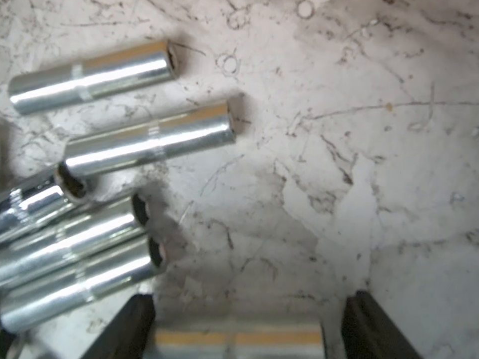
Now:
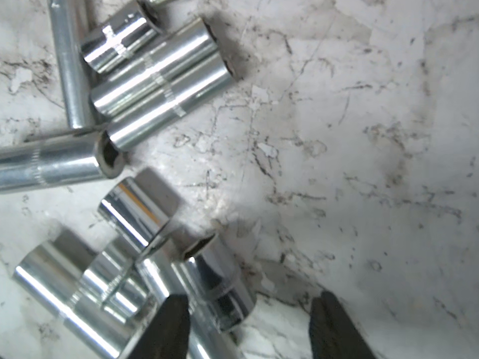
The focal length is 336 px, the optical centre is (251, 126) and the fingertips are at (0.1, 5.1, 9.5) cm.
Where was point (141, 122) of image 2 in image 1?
[43, 304]
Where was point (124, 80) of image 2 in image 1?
[29, 252]
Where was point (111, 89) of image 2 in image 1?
[12, 259]
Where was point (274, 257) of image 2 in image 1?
out of view
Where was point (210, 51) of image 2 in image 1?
[135, 235]
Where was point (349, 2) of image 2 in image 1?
[298, 205]
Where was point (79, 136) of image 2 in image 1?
out of view
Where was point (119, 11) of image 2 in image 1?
[39, 172]
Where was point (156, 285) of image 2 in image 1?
out of view
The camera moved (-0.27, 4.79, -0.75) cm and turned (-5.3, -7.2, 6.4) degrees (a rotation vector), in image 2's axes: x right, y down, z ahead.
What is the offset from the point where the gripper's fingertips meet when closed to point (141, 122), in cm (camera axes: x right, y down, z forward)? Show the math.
Match in image 1: (43, 304)
Lens distortion: small
Without the rotation = (43, 304) rotated by (5.3, 7.2, -6.4) degrees = (122, 274)
Shift in y = 274 − 122 = 152 px
Pixels from centre = 274 − 126 = 148 px
Depth = (focal length × move down − pixels from centre × move ahead) / shift = (336 × 4.79 − 148 × (-0.75)) / 152 = (1609.44 − (-111)) / 152 = 1720.44 / 152 = 11.3 cm
Right of the camera = (x − centre x) × depth / focal length = (141 − 251) × 11.3 / 336 = -3.7 cm
Down from the camera = (y − centre y) × depth / focal length = (122 − 126) × 11.3 / 336 = -0.1 cm
From the fingertips = (right, down, depth) − fingertips = (-3.7, -0.1, 11.3) − (0.1, 5.1, 9.5) = (-3.8, -5.2, 1.8) cm
Between the fingers? no
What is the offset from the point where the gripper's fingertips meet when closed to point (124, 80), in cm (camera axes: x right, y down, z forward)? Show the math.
Match in image 1: (29, 252)
Lens distortion: small
Without the rotation = (29, 252) rotated by (5.3, 7.2, -6.4) degrees = (103, 230)
Shift in y = 230 − 80 = 150 px
Pixels from centre = 230 − 126 = 104 px
Depth = (focal length × move down − pixels from centre × move ahead) / shift = (336 × 4.79 − 104 × (-0.75)) / 150 = (1609.44 − (-78)) / 150 = 1687.44 / 150 = 11.2 cm
Right of the camera = (x − centre x) × depth / focal length = (124 − 251) × 11.2 / 336 = -4.2 cm
Down from the camera = (y − centre y) × depth / focal length = (80 − 126) × 11.2 / 336 = -1.5 cm
From the fingertips = (right, down, depth) − fingertips = (-4.2, -1.5, 11.2) − (0.1, 5.1, 9.5) = (-4.3, -6.6, 1.7) cm
Between the fingers? no
